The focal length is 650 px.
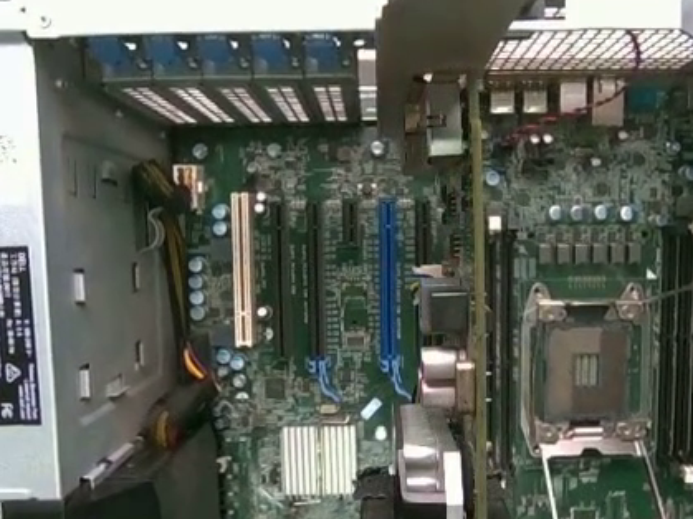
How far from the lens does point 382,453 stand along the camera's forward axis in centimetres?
37.8

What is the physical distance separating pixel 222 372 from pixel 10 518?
0.490 ft

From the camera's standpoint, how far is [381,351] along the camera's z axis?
0.375 metres

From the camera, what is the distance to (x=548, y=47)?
29.3cm

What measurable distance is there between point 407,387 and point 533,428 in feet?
0.258

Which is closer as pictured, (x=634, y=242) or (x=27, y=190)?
(x=27, y=190)

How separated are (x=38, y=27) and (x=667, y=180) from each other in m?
0.322

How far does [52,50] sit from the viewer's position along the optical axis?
0.247m

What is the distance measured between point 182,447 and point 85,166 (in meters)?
0.136

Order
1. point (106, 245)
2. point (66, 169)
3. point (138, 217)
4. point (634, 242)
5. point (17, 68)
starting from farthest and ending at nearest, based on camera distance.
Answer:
point (634, 242)
point (138, 217)
point (106, 245)
point (66, 169)
point (17, 68)

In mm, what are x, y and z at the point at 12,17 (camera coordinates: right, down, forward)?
(-112, -81, 231)

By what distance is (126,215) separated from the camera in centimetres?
31.6

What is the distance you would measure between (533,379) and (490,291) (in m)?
0.058

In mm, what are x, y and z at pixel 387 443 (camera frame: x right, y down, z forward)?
(25, 109, 378)

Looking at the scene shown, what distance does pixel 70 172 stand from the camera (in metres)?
0.259

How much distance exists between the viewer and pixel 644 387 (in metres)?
0.370

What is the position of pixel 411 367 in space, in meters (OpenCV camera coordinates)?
(0.038, 0.063, 0.374)

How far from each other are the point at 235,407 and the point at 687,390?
0.267 meters

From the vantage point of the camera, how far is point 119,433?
0.297 meters

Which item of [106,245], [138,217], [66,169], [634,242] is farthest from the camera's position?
[634,242]

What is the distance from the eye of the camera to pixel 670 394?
0.368 metres

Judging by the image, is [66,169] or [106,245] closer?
[66,169]
